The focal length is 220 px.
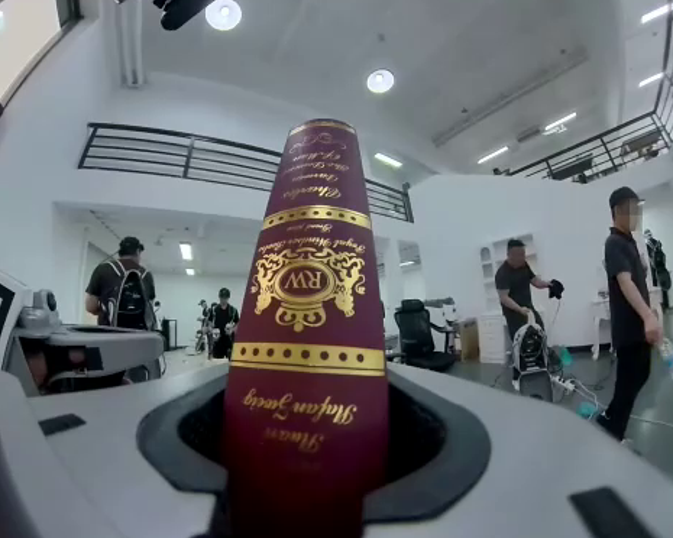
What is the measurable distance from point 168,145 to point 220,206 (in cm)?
126.2

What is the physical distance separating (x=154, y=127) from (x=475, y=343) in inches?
239.03

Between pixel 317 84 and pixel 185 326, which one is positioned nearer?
pixel 317 84

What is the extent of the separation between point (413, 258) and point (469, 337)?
344.0cm

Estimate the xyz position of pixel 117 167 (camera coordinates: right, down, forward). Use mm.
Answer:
(-2919, -1345, 1898)

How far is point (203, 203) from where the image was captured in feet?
7.76

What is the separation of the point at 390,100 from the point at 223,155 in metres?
4.28

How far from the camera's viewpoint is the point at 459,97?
4265 millimetres

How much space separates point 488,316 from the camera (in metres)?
3.02

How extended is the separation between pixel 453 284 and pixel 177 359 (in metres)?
6.74

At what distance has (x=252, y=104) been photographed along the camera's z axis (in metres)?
3.20

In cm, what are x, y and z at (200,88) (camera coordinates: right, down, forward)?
(-224.2, -304.0, 254.3)

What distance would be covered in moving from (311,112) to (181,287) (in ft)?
20.13

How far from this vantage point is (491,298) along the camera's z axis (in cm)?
327.0

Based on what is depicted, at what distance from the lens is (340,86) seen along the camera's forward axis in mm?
3936

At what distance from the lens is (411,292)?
7.11 meters

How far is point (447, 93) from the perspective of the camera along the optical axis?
13.684 ft

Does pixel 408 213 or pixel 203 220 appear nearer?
pixel 203 220

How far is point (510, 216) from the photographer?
304.3cm

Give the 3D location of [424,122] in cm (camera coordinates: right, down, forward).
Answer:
(258.2, -408.0, 521.8)

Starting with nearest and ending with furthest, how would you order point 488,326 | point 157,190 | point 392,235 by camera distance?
1. point 157,190
2. point 488,326
3. point 392,235

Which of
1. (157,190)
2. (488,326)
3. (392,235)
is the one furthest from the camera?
(392,235)

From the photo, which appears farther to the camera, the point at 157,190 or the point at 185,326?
the point at 185,326
